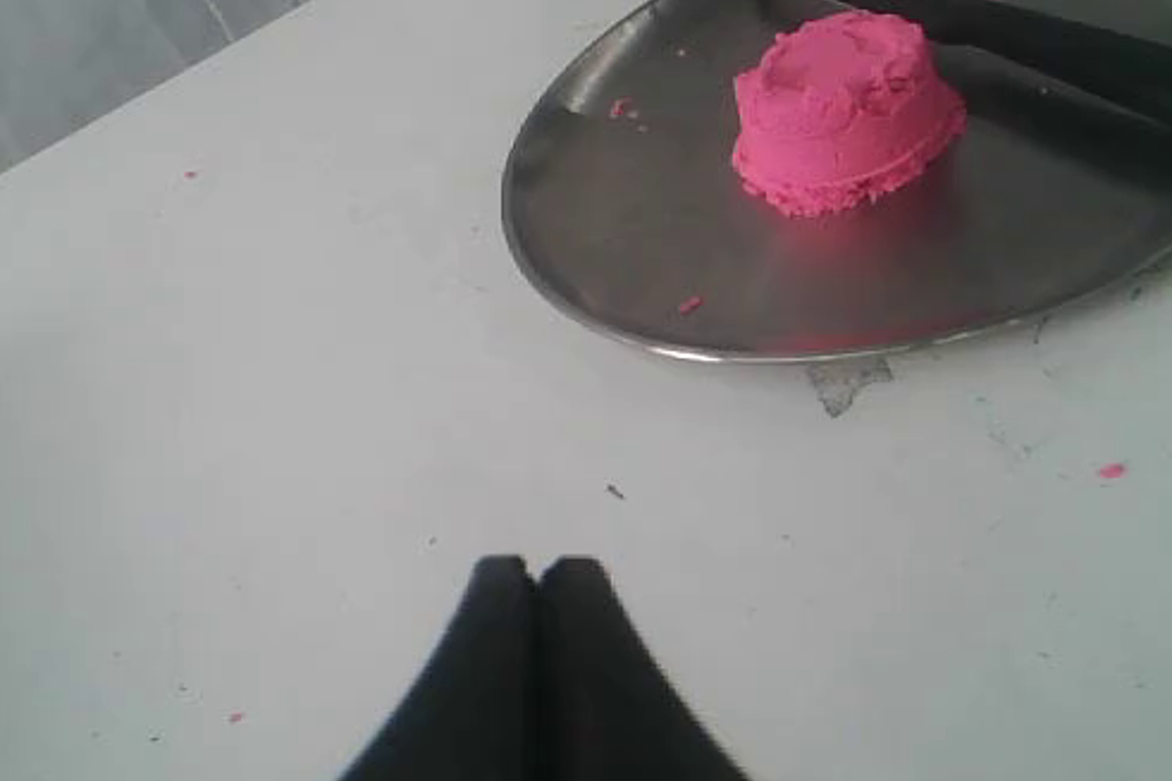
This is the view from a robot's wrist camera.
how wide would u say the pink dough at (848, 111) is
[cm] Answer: The pink dough at (848, 111): about 7.0 centimeters.
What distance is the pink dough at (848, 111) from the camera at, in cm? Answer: The camera is 36.3 centimeters from the pink dough at (848, 111).
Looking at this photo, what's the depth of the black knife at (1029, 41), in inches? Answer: About 14.5 inches.
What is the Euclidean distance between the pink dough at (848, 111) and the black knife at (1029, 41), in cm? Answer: About 6.1 centimeters apart.
